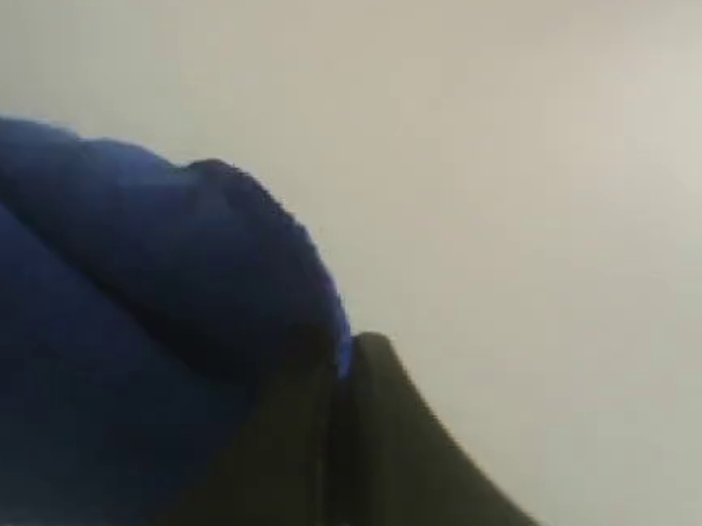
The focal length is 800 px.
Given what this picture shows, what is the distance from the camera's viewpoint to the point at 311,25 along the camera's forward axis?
0.877 feet

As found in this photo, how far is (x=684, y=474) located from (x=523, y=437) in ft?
0.21

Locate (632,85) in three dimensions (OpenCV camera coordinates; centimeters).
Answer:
(10.5, -6.6, 29.6)

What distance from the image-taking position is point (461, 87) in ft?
0.92

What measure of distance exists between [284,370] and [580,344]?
0.21m

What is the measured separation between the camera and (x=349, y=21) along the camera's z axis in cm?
27.0

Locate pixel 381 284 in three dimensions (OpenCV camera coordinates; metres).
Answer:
(0.010, 0.007, 0.274)

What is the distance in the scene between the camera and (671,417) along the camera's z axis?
29.9 cm

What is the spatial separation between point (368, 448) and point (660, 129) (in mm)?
249

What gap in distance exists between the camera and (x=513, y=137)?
0.936ft

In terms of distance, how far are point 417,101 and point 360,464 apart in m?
0.20

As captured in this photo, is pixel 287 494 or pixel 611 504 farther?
pixel 611 504

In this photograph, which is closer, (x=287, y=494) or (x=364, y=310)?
(x=287, y=494)

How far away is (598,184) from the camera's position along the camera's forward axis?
0.29 metres

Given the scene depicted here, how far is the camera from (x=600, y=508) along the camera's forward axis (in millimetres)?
292

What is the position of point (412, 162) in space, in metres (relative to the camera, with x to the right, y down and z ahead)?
(0.022, -0.035, 0.276)

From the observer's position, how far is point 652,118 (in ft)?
0.98

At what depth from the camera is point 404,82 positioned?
0.904 feet

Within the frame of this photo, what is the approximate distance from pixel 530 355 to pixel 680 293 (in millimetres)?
63

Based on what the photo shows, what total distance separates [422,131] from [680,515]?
164 mm
